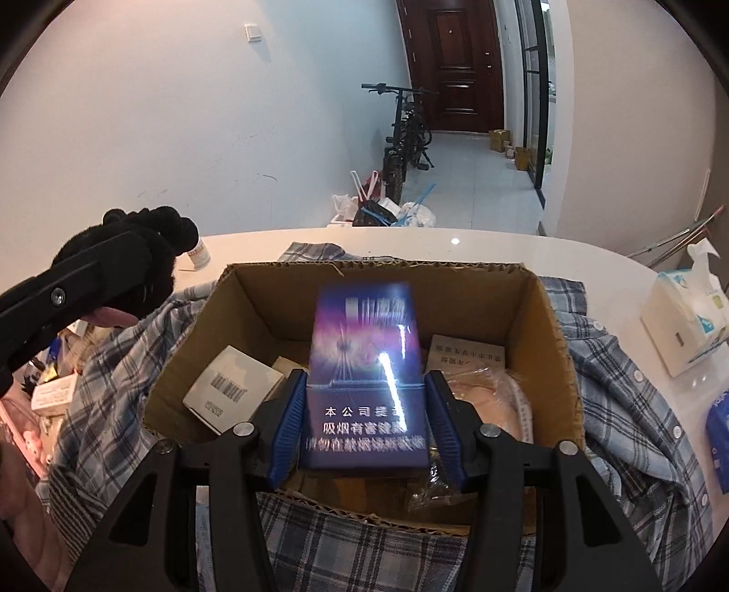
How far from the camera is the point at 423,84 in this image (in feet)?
8.999

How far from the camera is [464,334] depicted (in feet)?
0.610

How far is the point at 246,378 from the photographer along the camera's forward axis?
0.146 m

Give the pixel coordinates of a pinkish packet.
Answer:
(482, 396)

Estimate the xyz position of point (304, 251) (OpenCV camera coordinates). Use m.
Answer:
(-0.076, -0.069, 0.353)

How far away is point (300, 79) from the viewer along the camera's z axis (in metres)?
1.031

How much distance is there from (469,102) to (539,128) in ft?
5.758

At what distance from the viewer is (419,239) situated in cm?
33.7

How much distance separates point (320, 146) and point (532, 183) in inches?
69.99

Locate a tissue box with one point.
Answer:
(684,313)

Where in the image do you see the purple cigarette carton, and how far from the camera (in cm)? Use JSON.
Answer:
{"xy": [364, 364], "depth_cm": 11.0}

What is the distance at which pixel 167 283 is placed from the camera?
0.294ft

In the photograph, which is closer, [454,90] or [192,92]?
[192,92]

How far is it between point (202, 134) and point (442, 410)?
1001 mm

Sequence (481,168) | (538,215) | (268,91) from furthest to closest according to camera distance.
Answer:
(481,168) → (538,215) → (268,91)

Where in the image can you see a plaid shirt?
(633, 410)

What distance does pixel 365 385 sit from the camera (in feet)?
0.347

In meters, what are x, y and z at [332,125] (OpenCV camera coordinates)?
(-0.181, -1.044, 1.395)

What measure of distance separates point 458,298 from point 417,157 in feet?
7.908

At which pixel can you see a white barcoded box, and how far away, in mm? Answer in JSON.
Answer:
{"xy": [232, 387], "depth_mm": 142}

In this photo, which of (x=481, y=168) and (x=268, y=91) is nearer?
(x=268, y=91)

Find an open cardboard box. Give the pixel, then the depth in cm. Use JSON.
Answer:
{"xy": [553, 318], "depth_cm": 11.6}

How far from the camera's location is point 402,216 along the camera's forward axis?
1.384m
